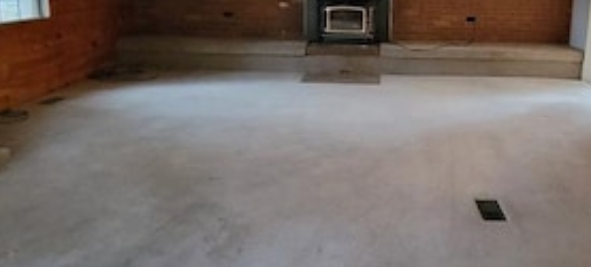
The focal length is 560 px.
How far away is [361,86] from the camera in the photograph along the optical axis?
225 inches

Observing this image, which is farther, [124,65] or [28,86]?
[124,65]

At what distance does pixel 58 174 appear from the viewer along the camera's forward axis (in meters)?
3.46

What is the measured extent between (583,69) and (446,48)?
1524 millimetres

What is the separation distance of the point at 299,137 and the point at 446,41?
3410mm

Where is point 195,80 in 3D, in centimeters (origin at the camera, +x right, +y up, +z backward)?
(-104, 60, -614)

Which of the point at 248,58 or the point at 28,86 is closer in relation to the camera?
the point at 28,86

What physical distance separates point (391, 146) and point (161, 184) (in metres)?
1.51

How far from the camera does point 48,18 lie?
5.57m

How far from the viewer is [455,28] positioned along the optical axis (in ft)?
22.1

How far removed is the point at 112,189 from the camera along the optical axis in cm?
321

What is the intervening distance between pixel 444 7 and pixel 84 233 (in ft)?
17.3

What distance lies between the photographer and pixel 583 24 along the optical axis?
5.90 metres

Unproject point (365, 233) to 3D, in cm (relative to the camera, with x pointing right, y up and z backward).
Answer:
(33, -44, -259)

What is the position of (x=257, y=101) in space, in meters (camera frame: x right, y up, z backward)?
(-0.32, 0.31, -5.14)

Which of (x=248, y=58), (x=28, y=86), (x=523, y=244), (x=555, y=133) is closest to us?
(x=523, y=244)

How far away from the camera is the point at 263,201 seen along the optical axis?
2986mm

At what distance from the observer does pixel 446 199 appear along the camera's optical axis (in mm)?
2934

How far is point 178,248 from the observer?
2.54 m

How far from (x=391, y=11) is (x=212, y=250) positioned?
496 centimetres

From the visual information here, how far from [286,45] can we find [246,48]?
1.55ft

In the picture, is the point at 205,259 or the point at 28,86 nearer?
the point at 205,259

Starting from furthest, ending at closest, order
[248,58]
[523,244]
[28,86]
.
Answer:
[248,58] > [28,86] > [523,244]
